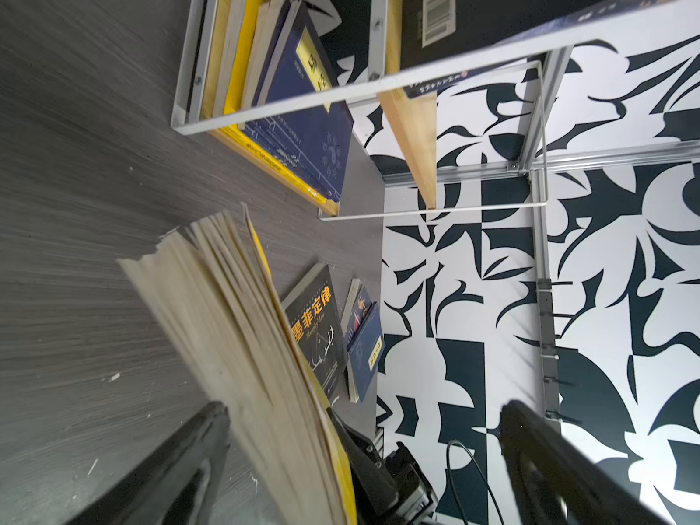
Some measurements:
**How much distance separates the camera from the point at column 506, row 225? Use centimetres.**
Around 84 cm.

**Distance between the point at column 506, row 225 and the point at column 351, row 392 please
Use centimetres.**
Around 61 cm.

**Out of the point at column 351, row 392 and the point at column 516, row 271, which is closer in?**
The point at column 351, row 392.

